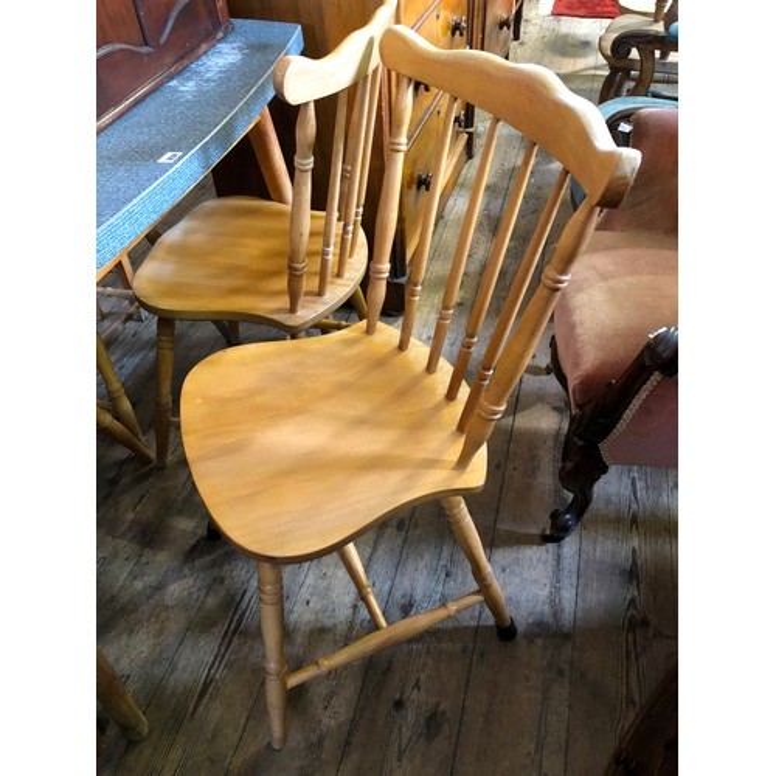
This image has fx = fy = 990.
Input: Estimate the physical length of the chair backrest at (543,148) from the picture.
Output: Maybe 460 mm.
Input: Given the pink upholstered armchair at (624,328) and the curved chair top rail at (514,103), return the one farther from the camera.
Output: The pink upholstered armchair is deeper.
